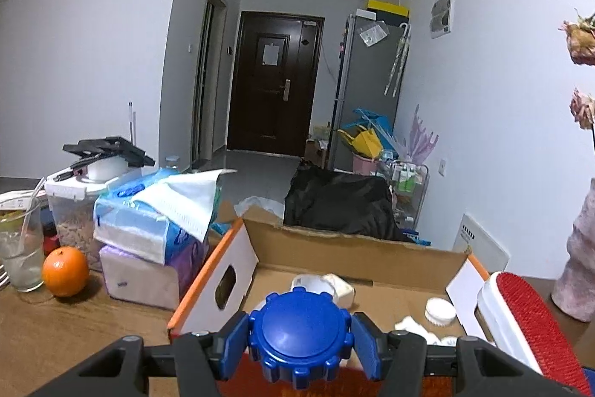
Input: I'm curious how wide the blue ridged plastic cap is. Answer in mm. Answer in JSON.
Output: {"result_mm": 46}
